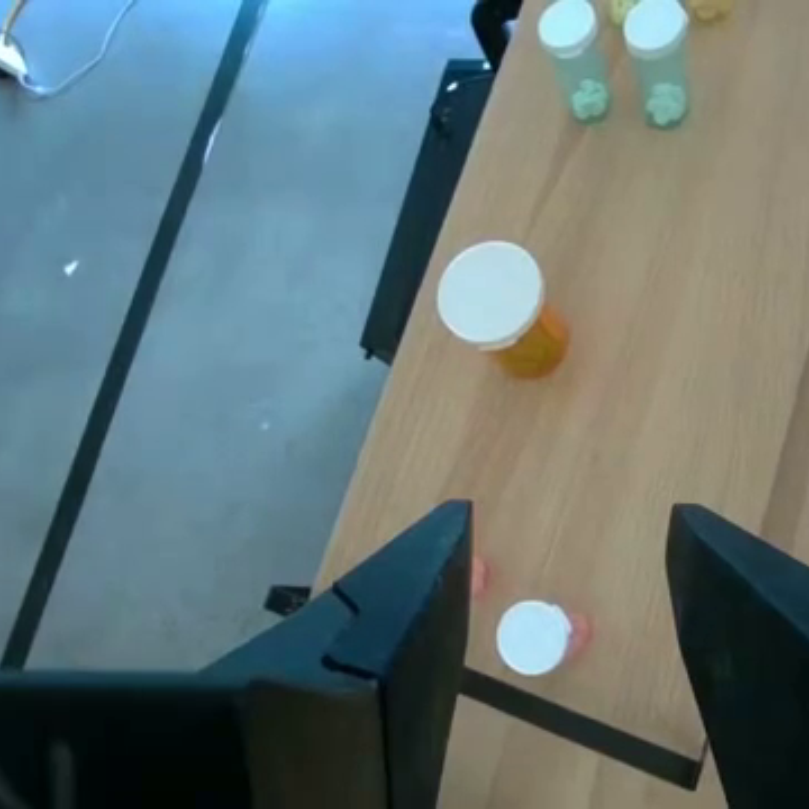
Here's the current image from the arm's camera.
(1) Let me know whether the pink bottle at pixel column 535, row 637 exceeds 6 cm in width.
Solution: No
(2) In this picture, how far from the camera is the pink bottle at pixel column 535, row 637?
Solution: 273 mm
